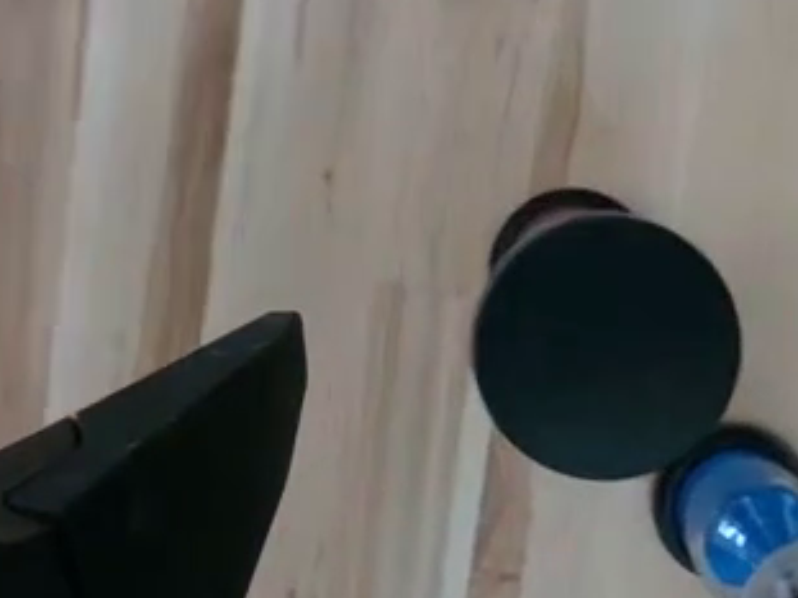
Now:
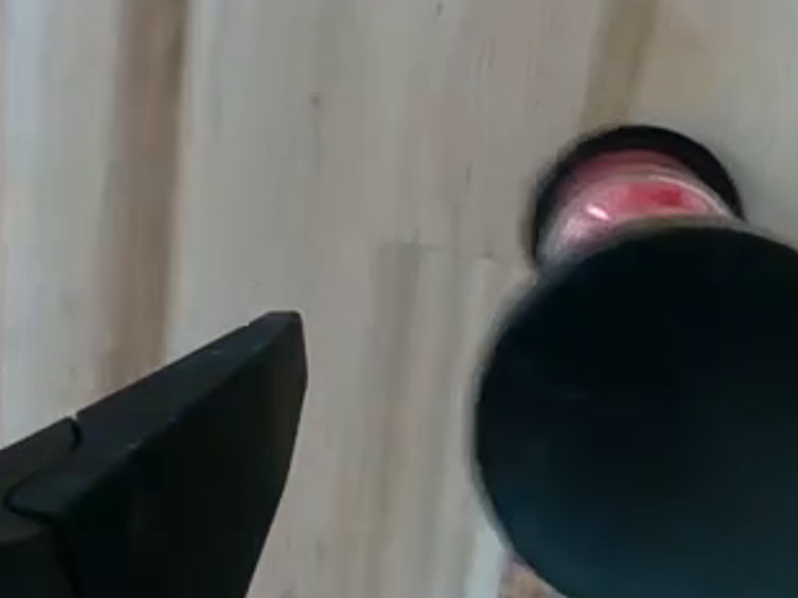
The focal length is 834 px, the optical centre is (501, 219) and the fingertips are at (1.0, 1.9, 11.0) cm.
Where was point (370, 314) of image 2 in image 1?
[367, 342]
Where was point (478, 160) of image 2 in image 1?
[450, 219]
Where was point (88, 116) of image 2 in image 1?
[144, 187]
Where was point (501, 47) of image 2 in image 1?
[469, 133]
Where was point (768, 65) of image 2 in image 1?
[665, 145]
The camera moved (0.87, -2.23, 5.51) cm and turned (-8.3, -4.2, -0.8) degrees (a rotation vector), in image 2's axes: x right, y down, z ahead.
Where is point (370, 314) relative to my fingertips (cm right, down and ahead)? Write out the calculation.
Same point in image 1: (367, 342)
Lens distortion: small
Without the rotation = (367, 342) rotated by (8.3, 4.2, 0.8) degrees = (429, 218)
Shift in y = 218 - 314 = -96 px
Pixels from centre = 218 - 219 = -1 px
Depth = (focal length * move down - pixels from centre * move ahead) / shift = (834 * (-2.23) - (-1) * 5.51) / (-96) = (-1859.82 - (-5.51)) / (-96) = -1854.31 / (-96) = 19.3 cm
Right of the camera = (x - centre x) * depth / focal length = (370 - 501) * 19.3 / 834 = -3.0 cm
Down from the camera = (y - centre y) * depth / focal length = (314 - 219) * 19.3 / 834 = 2.2 cm
Offset = (right, down, depth) - fingertips = (-3.0, 2.2, 19.3) - (1.0, 1.9, 11.0) = (-4.0, 0.3, 8.3) cm
If I closed now, would that point be between the fingertips? no
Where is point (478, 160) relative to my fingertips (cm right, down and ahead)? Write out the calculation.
Same point in image 1: (450, 219)
Lens distortion: small
Without the rotation = (450, 219) rotated by (8.3, 4.2, 0.8) degrees = (512, 97)
Shift in y = 97 - 160 = -63 px
Pixels from centre = 97 - 219 = -122 px
Depth = (focal length * move down - pixels from centre * move ahead) / shift = (834 * (-2.23) - (-122) * 5.51) / (-63) = (-1859.82 - (-672.22)) / (-63) = -1187.6 / (-63) = 18.9 cm
Right of the camera = (x - centre x) * depth / focal length = (478 - 501) * 18.9 / 834 = -0.5 cm
Down from the camera = (y - centre y) * depth / focal length = (160 - 219) * 18.9 / 834 = -1.3 cm
Offset = (right, down, depth) - fingertips = (-0.5, -1.3, 18.9) - (1.0, 1.9, 11.0) = (-1.5, -3.2, 7.9) cm
If I closed now, would that point be between the fingertips? no
